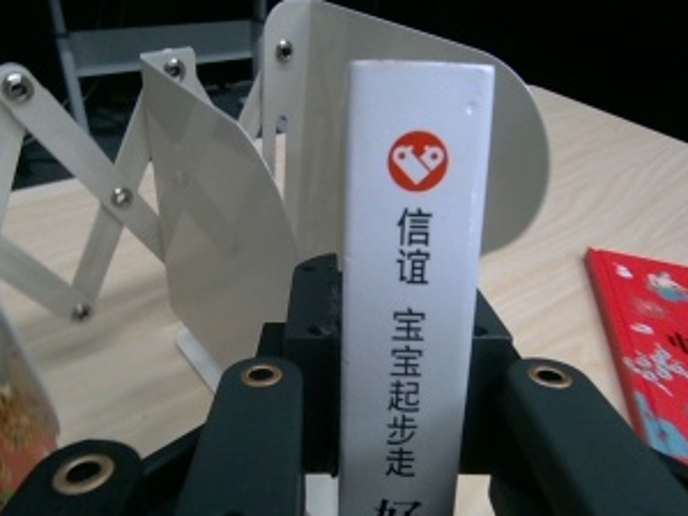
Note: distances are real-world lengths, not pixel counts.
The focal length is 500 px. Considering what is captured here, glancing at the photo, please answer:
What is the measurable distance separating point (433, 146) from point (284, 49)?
0.634ft

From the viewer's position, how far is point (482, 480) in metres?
0.232

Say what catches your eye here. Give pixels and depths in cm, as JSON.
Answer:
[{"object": "white book", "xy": [417, 286], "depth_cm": 6.7}, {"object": "rack", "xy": [189, 217], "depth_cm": 20.5}]

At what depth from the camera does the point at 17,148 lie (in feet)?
0.595

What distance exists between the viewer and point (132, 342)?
10.80 inches

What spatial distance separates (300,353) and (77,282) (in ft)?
0.625

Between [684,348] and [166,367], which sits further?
[684,348]

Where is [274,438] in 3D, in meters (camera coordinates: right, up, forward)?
(-0.008, -0.022, 0.060)

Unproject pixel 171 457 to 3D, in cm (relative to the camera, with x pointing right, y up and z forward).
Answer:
(-2.3, -2.7, 6.6)

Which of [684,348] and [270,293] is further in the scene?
[684,348]

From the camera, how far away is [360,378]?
0.071 m

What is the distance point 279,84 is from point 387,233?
0.637 ft

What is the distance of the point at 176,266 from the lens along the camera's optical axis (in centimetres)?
24.2

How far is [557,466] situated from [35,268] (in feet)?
0.709

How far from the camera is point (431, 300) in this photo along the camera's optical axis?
68 millimetres

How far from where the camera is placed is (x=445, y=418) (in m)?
0.072

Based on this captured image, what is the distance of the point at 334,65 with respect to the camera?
22.9 centimetres

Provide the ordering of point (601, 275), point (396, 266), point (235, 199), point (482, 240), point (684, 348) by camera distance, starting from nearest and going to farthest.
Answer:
point (396, 266)
point (235, 199)
point (482, 240)
point (684, 348)
point (601, 275)
